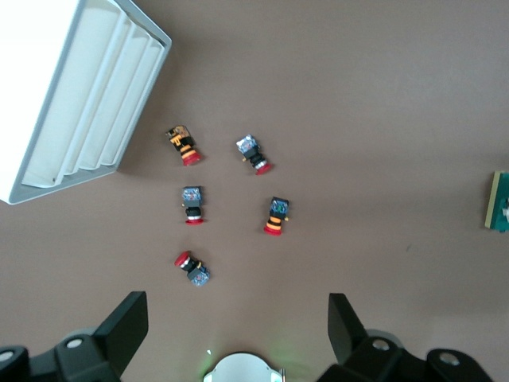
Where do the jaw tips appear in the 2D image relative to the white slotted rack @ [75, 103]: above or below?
below
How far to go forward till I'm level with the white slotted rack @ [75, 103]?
around 24.3 centimetres
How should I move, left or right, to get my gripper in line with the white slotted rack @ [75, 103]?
left
